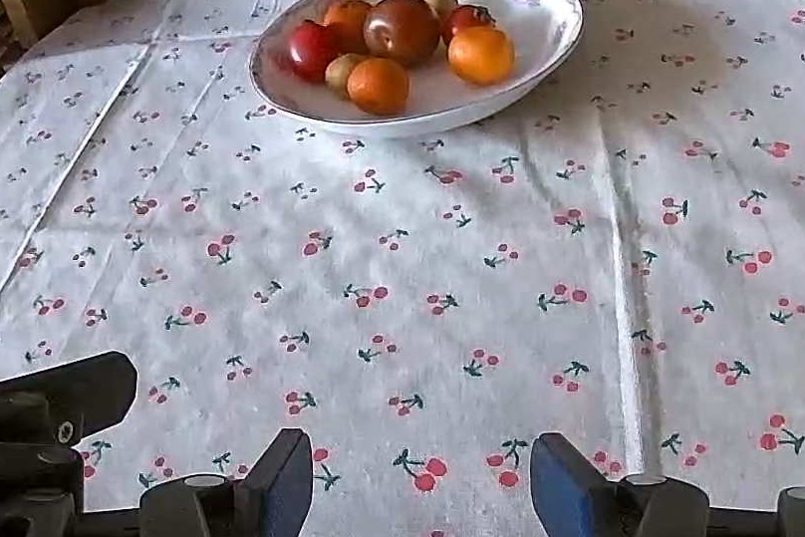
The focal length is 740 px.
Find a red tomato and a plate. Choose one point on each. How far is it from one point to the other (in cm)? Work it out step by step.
Red tomato: pixel (311, 45), depth ~ 39.1 cm
Plate: pixel (532, 5), depth ~ 40.8 cm
Gap across the image ~ 12.9 cm
Depth gap = 40.8 - 39.1 = 1.7 cm
Distance = sqrt(gap across the image**2 + depth gap**2) = sqrt(12.9**2 + 1.7**2) = 13.0 cm
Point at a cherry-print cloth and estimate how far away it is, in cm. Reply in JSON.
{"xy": [676, 261], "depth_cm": 28.3}
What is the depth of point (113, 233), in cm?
35.3
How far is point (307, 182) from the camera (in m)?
0.360
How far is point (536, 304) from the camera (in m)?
0.283
